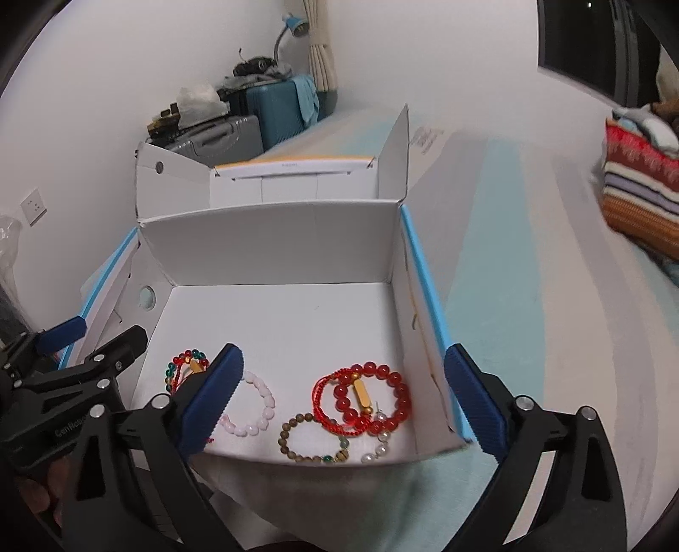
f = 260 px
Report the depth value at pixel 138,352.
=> 119 mm
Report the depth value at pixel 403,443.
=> 199 mm
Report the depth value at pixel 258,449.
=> 195 mm
